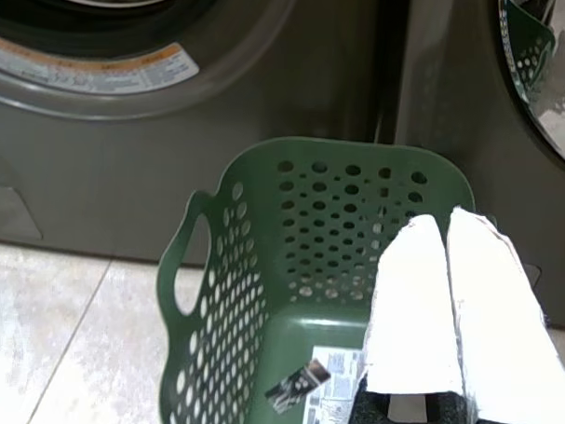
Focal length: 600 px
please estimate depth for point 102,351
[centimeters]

It's about 88.8 centimeters away.

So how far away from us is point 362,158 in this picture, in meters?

I'd estimate 0.707 meters.

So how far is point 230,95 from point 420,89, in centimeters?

Estimated: 21.4 centimeters.

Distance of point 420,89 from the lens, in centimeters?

65.1 centimeters.

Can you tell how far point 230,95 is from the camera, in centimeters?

71.3 centimeters from the camera.

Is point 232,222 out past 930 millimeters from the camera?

nope

